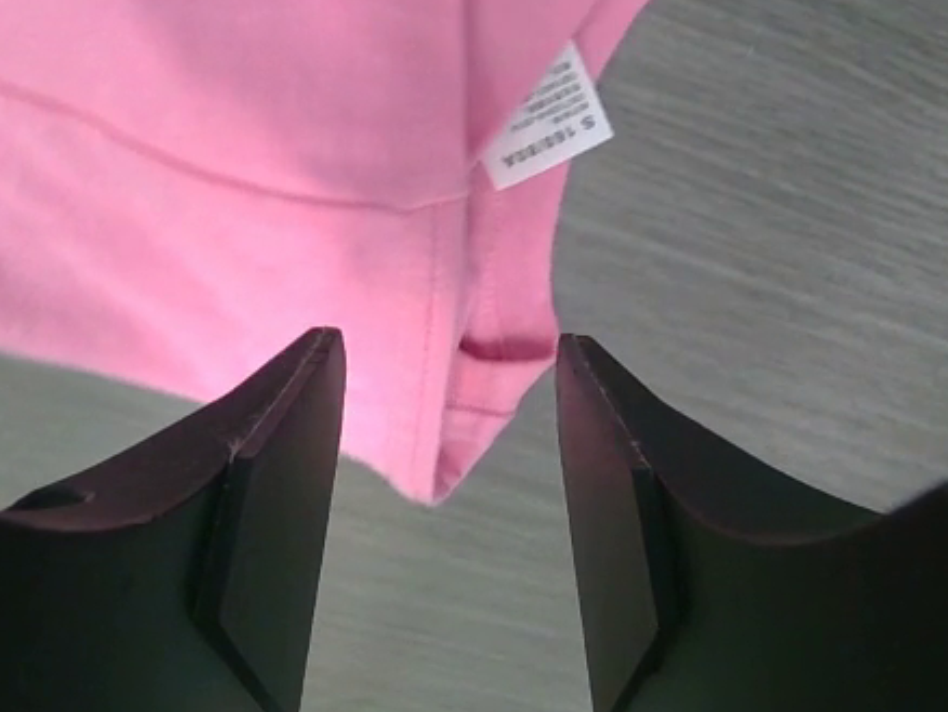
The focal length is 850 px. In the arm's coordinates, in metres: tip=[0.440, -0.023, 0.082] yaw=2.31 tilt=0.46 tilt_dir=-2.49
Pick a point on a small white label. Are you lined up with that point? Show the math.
Small white label: pixel (557, 126)
Where the gripper would land: (439, 214)
Gap right in the picture ≈ 0.028 m
Gap up in the picture ≈ 0.022 m
Picture right, in the arm's axes = (cos(yaw), sin(yaw)) = (cos(2.31), sin(2.31)) = (-0.674, 0.739)
Picture up, in the arm's axes = (-sin(yaw), cos(yaw)) = (-0.739, -0.674)
Move = gap right × picture right + gap up × picture up = 0.028 × (-0.674, 0.739) + 0.022 × (-0.739, -0.674) = (-0.035, 0.006) m
New position = tip + move = (0.440, -0.023) + (-0.035, 0.006) = (0.405, -0.017) m
Length of the move = √((-0.035)² + 0.006²) = 0.036 m
Lined up (within 0.02 m)? 0.036 ≥ 0.02, so no
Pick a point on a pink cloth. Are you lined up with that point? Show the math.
Pink cloth: pixel (159, 20)
Where the gripper would land: (439, 214)
Gap right in the picture ≈ -0.061 m
Gap up in the picture ≈ 0.047 m
Picture right, in the arm's axes = (cos(yaw), sin(yaw)) = (cos(2.31), sin(2.31)) = (-0.674, 0.739)
Picture up, in the arm's axes = (-sin(yaw), cos(yaw)) = (-0.739, -0.674)
Move = gap right × picture right + gap up × picture up = -0.061 × (-0.674, 0.739) + 0.047 × (-0.739, -0.674) = (0.006, -0.077) m
New position = tip + move = (0.440, -0.023) + (0.006, -0.077) = (0.446, -0.100) m
Length of the move = √(0.006² + (-0.077)²) = 0.077 m
Lined up (within 0.02 m)? 0.077 ≥ 0.02, so no
